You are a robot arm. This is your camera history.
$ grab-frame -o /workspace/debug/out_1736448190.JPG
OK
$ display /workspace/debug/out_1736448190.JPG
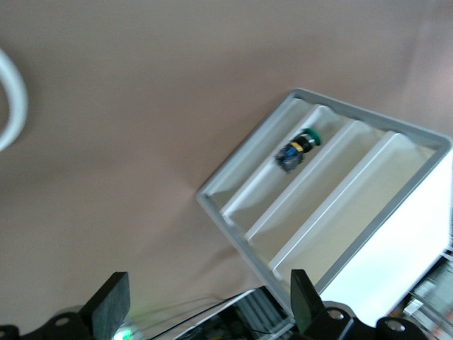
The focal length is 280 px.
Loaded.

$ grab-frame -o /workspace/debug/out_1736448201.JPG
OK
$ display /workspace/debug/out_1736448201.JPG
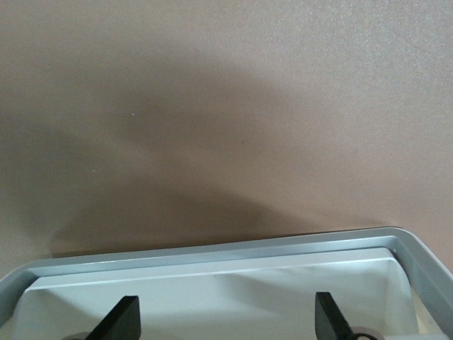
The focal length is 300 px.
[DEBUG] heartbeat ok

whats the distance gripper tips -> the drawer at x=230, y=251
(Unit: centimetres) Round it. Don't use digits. Four centimetres
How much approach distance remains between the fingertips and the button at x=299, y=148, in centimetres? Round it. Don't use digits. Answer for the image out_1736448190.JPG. Twenty-nine centimetres
